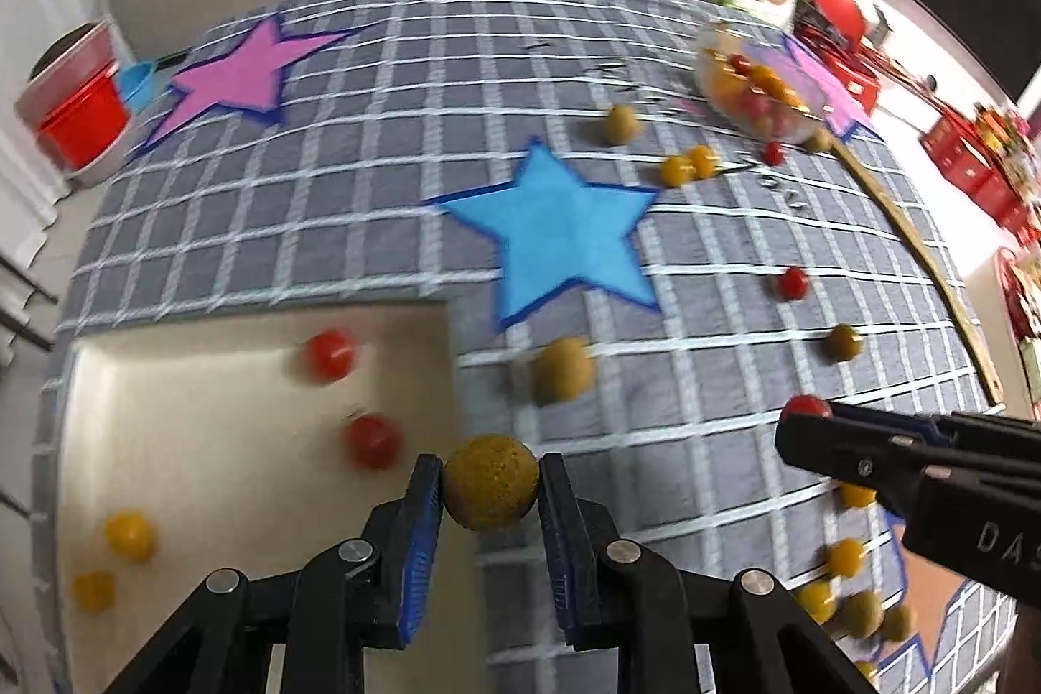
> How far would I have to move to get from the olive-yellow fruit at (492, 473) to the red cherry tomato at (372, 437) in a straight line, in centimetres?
6.9 cm.
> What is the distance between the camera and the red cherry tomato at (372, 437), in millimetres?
160 mm.
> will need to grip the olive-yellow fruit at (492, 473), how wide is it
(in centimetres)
2.4 cm.
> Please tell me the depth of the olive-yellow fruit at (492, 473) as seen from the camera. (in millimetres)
107 mm.
